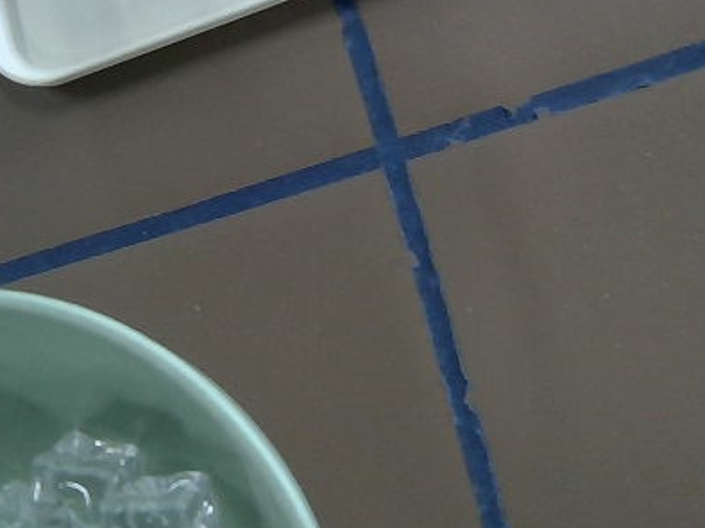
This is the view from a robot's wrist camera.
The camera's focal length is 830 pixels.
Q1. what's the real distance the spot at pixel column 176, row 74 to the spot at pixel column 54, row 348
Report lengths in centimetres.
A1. 20.4 cm

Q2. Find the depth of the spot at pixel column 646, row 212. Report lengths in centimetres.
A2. 32.8 cm

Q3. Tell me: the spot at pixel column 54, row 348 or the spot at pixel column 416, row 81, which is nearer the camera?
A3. the spot at pixel column 54, row 348

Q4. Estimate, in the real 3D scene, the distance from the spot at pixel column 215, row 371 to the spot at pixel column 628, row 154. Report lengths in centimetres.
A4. 19.1 cm

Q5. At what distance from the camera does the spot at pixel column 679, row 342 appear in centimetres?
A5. 32.7 cm

